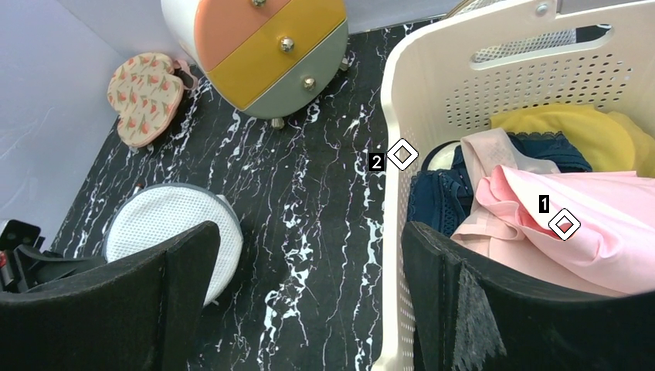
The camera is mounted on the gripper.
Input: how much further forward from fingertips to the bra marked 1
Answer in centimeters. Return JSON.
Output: {"value_cm": 3.9}
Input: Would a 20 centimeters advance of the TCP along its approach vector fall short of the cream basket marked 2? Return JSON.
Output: {"value": false}
